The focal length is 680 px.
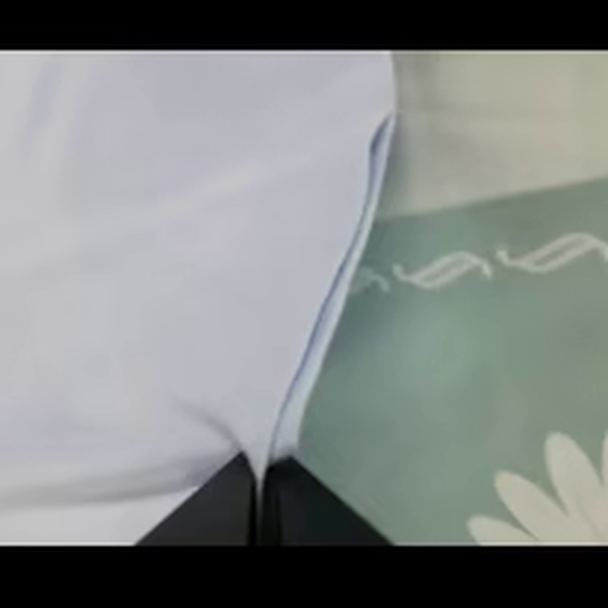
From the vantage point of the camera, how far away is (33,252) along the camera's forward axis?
26.8 centimetres

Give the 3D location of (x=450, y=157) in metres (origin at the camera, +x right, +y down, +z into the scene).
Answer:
(0.047, -0.048, 0.227)

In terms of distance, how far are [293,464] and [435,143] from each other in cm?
11.7

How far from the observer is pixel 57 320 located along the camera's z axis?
10.36 inches

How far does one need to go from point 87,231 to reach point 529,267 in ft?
0.537

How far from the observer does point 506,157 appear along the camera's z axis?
0.221 metres

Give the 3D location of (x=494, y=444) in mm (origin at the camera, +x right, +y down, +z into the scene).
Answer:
(65, 48, 234)

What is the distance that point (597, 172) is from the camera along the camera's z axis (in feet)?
0.693

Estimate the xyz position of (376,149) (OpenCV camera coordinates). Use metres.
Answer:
(0.024, -0.053, 0.235)

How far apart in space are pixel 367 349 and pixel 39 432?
0.131 m

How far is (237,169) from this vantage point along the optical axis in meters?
0.250

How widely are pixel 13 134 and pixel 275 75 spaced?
0.115 meters

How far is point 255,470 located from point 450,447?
0.304 feet

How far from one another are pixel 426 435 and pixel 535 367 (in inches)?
1.75

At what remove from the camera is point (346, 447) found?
25.4cm

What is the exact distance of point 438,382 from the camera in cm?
23.8

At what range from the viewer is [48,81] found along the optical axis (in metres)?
0.268

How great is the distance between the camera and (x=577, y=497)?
227mm
